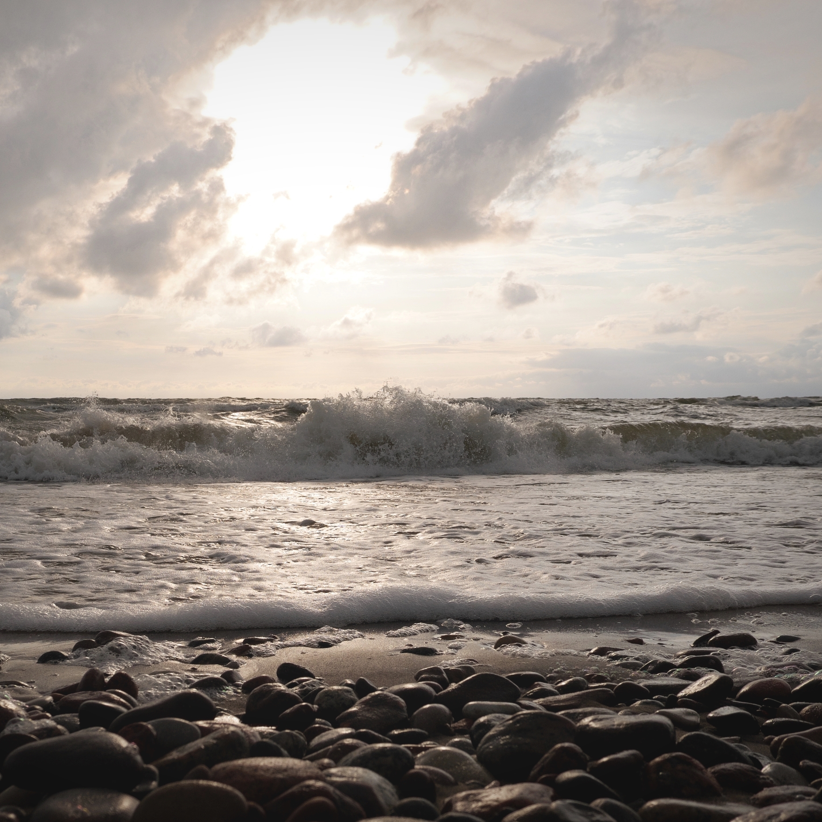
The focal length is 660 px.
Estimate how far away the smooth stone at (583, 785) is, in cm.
179.6
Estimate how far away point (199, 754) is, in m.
1.924
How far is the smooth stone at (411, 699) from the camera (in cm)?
248.8
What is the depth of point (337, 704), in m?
2.438
